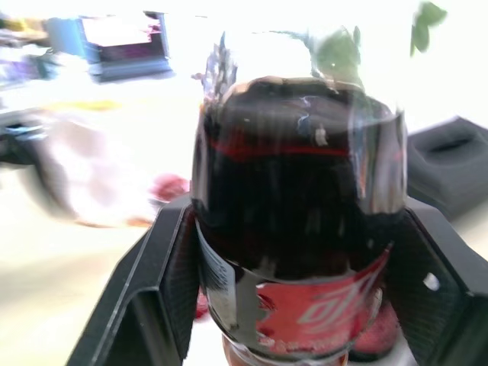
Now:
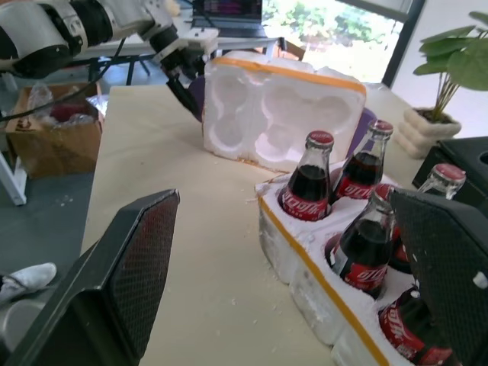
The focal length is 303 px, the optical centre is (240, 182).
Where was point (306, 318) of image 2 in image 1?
out of view
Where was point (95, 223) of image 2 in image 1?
out of view
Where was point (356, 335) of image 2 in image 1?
out of view
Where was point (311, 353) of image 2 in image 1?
out of view
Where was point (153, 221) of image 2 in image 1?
on the gripper
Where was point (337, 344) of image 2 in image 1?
out of view
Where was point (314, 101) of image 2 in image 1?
hidden
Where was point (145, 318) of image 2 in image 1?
on the gripper
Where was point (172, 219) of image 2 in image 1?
on the gripper
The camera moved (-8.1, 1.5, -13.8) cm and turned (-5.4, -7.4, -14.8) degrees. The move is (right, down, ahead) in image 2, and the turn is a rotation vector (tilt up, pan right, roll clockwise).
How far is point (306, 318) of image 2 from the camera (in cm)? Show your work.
Same point in image 1: out of view, so can't triangulate
Estimated depth: about 33.9 cm
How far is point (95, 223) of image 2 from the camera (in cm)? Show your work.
Same point in image 1: out of view, so can't triangulate
Estimated depth: about 43.3 cm
